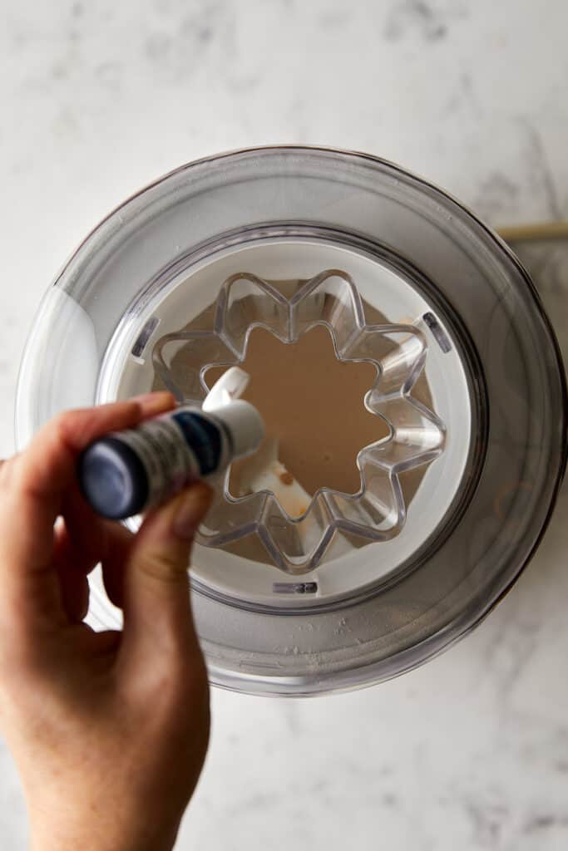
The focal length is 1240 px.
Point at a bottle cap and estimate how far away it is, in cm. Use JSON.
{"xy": [242, 425], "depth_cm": 44.5}
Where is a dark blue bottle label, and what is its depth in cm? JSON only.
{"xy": [201, 439], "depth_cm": 40.4}
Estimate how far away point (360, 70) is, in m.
0.60
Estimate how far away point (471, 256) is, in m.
0.54
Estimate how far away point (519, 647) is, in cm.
59.4
